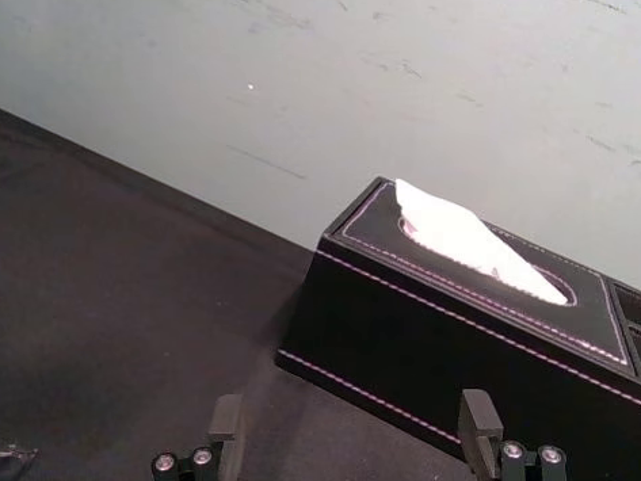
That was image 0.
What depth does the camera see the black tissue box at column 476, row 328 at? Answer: The depth is 0.272 meters.
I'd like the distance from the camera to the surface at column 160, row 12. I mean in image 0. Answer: The camera is 0.700 meters from the surface at column 160, row 12.
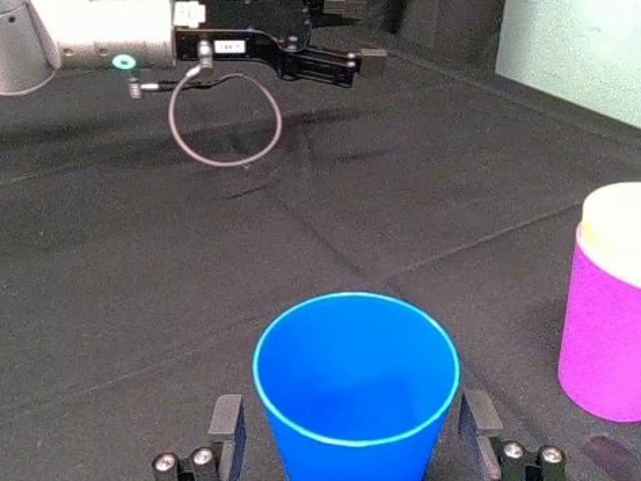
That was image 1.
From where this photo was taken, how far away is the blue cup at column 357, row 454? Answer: About 0.143 meters from the camera.
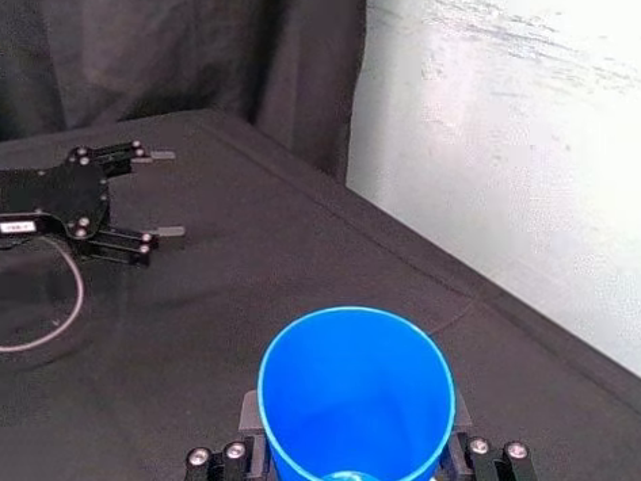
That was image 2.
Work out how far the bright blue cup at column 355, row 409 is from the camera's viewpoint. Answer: 0.194 meters, roughly.
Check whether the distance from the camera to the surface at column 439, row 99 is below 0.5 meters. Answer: No.
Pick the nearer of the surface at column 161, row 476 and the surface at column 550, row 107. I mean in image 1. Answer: The surface at column 161, row 476 is nearer.
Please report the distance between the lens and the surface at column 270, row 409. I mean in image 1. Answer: Roughly 0.161 meters from the viewpoint.
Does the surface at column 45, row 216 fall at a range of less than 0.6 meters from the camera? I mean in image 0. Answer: Yes.
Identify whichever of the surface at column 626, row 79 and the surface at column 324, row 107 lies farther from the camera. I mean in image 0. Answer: I think the surface at column 324, row 107.
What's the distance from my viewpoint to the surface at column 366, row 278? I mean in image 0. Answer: Approximately 0.283 meters.
